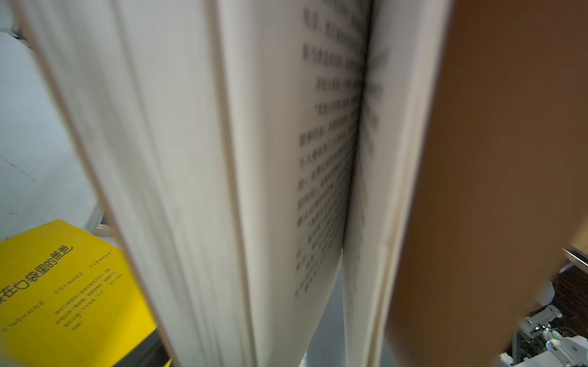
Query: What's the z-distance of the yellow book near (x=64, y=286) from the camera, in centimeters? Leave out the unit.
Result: 21.1
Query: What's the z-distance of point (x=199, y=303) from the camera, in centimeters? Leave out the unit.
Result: 5.2
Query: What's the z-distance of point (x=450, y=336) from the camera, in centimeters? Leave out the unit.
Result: 6.3
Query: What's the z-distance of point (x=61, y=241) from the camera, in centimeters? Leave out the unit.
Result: 24.1
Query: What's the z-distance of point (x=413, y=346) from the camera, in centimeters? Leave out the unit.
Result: 7.5
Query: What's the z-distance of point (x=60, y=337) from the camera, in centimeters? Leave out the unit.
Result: 18.3
